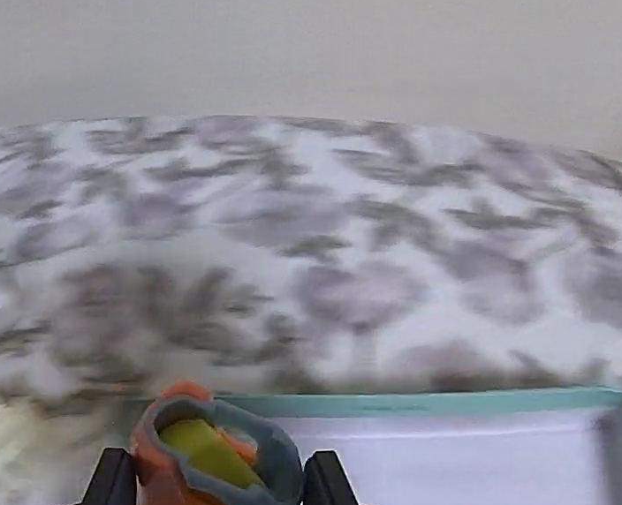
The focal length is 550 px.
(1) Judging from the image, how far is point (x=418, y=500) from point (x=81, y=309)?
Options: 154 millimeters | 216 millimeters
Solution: 216 millimeters
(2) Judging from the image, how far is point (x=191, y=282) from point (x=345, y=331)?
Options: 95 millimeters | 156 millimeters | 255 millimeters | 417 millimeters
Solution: 95 millimeters
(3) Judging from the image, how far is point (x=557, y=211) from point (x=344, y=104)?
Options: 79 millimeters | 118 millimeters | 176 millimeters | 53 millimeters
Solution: 176 millimeters
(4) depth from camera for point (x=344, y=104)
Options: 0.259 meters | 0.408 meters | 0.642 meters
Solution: 0.408 meters
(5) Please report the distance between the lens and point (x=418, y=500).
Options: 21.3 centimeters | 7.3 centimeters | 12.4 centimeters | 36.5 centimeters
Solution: 21.3 centimeters
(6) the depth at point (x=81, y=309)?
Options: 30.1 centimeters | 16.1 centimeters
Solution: 30.1 centimeters
